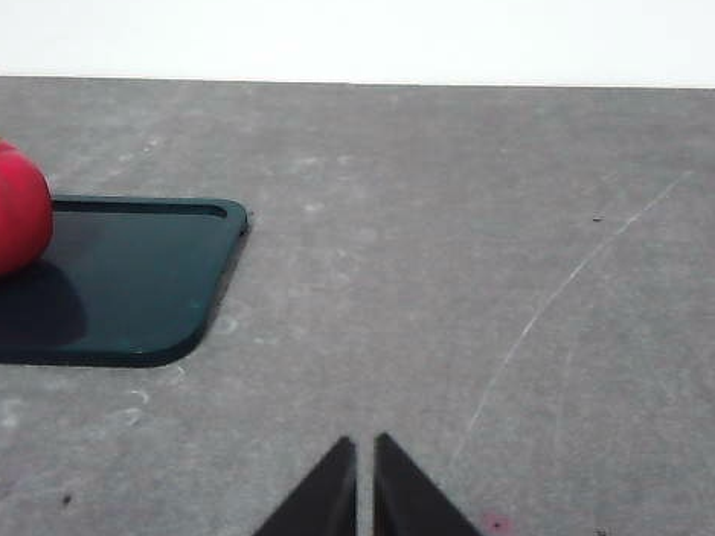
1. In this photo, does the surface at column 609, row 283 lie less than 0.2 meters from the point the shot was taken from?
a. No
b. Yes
a. No
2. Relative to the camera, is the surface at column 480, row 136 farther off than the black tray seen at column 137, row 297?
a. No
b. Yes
b. Yes
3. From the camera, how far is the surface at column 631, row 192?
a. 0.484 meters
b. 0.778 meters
a. 0.484 meters
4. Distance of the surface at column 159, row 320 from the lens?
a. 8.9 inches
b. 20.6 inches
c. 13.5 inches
c. 13.5 inches
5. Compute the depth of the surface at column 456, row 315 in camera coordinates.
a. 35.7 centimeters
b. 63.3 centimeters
a. 35.7 centimeters
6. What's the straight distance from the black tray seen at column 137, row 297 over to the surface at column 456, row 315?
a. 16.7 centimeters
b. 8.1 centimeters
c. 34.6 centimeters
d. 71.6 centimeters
a. 16.7 centimeters
